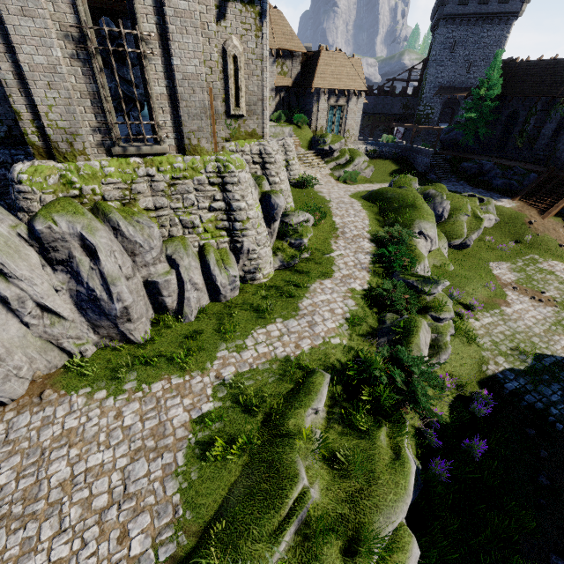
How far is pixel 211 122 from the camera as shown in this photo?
1014 cm

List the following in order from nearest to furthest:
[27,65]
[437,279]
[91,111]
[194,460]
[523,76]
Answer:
1. [194,460]
2. [27,65]
3. [91,111]
4. [437,279]
5. [523,76]

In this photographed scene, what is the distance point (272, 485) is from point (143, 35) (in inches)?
483

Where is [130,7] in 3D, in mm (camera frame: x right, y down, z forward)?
(-4235, -7692, 7902)

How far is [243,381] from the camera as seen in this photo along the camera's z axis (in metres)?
8.47

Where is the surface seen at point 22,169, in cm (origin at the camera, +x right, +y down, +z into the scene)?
(-753, -326, 818)

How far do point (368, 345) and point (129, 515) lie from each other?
27.1ft

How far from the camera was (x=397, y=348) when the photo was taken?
9.05 m

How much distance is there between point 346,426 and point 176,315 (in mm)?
6961

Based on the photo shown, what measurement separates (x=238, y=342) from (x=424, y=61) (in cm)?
6077

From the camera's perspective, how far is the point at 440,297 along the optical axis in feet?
41.7

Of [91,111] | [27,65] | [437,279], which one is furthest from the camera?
[437,279]

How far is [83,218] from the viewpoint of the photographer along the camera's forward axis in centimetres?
828

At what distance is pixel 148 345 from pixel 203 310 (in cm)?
236

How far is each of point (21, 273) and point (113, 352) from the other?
3337mm

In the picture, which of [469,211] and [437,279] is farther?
[469,211]

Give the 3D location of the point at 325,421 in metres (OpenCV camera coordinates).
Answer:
(1.19, 3.82, 7.72)

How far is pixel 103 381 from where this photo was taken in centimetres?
838

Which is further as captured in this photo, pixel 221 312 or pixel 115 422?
pixel 221 312

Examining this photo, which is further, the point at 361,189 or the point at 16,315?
the point at 361,189

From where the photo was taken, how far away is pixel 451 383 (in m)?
10.5

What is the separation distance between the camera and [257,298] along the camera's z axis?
11.7 metres

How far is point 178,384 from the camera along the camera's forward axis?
27.3 ft
